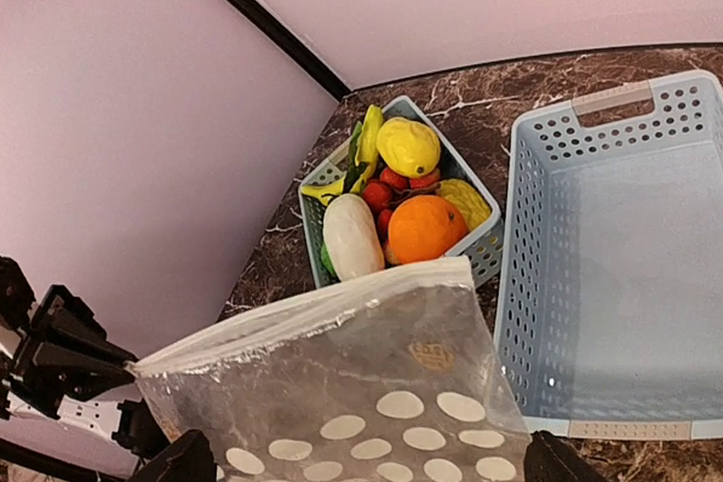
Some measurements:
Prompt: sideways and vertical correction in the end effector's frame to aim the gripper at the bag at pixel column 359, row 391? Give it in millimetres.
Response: To line the gripper up with the bag at pixel column 359, row 391 in its own frame, it should move 5 mm to the left and 73 mm down.

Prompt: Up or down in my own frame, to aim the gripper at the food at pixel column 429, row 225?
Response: For pointing at the food at pixel column 429, row 225, the required vertical shift in the gripper frame is down.

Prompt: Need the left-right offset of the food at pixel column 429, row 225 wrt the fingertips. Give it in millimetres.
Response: 54 mm to the right, more or less.

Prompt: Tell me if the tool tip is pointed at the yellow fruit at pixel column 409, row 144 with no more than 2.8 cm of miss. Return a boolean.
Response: false

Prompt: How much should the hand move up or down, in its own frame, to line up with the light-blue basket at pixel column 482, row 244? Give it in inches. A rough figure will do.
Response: The gripper's vertical error to the light-blue basket at pixel column 482, row 244, expressed in its own frame, is 3 in down.

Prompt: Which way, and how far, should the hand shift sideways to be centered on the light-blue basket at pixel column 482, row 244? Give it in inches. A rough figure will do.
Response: Roughly 4 in to the right for the light-blue basket at pixel column 482, row 244.

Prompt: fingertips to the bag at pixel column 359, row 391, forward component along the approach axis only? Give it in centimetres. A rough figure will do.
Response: Roughly 10 cm.

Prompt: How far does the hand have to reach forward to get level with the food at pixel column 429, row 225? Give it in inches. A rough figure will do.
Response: I'd say 11 in.

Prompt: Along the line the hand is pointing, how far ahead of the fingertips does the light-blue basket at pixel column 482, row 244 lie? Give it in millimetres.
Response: About 273 mm.

